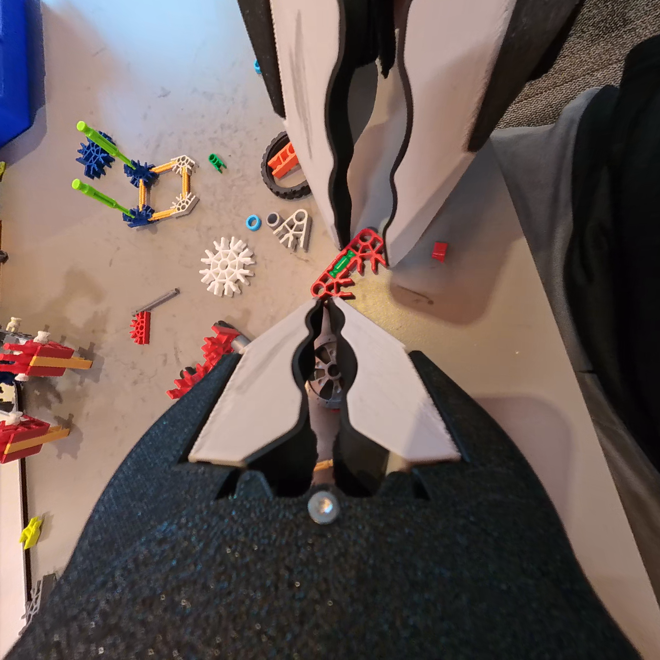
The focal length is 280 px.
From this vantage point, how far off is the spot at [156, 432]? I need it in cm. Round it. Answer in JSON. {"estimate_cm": 7}
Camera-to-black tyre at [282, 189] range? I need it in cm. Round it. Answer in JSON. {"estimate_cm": 17}
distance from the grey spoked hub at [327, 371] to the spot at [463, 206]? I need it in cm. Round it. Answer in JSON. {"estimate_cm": 11}
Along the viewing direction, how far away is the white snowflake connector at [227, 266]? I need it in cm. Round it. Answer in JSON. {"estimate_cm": 18}
